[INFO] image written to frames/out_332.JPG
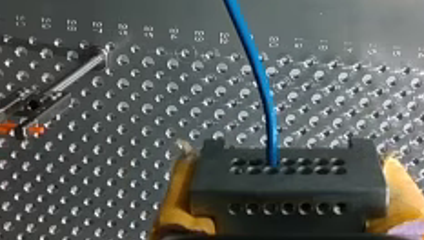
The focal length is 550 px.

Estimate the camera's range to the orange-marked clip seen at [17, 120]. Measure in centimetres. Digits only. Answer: 31.4
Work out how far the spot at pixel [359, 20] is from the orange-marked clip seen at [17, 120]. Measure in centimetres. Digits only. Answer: 25.7
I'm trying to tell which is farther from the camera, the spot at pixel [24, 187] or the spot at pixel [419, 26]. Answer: spot at pixel [24, 187]
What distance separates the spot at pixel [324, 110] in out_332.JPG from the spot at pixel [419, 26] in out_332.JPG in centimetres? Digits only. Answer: 10.2
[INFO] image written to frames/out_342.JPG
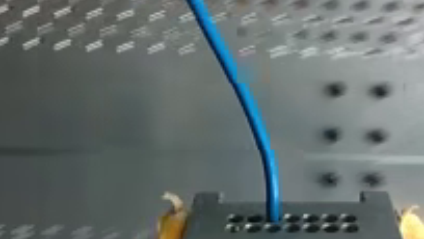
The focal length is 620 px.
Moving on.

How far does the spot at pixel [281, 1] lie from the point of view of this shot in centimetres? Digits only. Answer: 40.8
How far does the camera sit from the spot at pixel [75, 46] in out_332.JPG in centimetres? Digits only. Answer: 45.3
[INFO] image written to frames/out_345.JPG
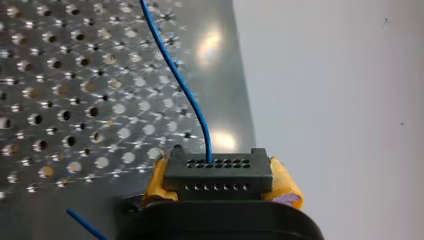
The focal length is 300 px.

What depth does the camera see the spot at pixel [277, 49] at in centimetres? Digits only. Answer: 28.2
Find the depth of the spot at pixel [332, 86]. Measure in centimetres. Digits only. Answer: 29.8
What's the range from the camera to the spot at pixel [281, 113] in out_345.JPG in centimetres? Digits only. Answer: 28.1
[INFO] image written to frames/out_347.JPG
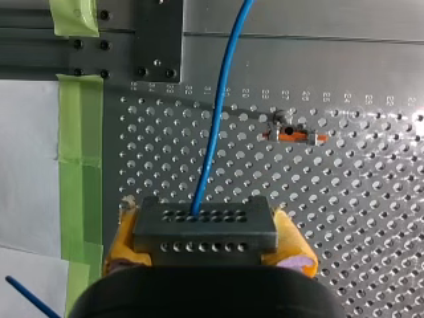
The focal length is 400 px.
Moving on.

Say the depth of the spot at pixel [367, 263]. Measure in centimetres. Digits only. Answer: 42.9
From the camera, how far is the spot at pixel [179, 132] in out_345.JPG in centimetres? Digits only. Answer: 25.3
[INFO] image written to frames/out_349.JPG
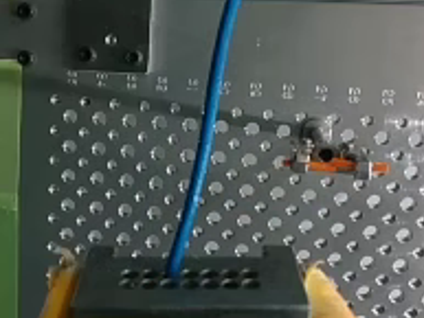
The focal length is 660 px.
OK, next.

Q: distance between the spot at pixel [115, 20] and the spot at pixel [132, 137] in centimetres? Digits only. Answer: 7.4
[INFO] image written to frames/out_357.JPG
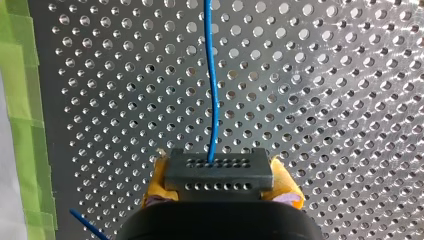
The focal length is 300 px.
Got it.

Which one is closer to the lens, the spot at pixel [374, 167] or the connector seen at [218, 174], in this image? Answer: connector seen at [218, 174]
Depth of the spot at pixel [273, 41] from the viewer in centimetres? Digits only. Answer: 27.1
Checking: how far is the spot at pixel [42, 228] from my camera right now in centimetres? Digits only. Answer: 39.1
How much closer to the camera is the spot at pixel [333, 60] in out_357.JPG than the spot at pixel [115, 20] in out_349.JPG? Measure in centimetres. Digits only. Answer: 14.8
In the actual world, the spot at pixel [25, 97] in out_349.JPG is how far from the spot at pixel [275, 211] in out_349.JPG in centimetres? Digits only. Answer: 18.1
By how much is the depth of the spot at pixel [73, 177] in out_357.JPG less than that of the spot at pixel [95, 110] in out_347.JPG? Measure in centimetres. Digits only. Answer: 8.2
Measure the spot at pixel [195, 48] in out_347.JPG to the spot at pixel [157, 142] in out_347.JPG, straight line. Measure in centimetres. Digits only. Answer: 10.7
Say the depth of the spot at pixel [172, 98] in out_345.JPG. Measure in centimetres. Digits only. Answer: 25.2
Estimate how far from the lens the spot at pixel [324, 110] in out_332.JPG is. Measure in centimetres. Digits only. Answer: 45.0
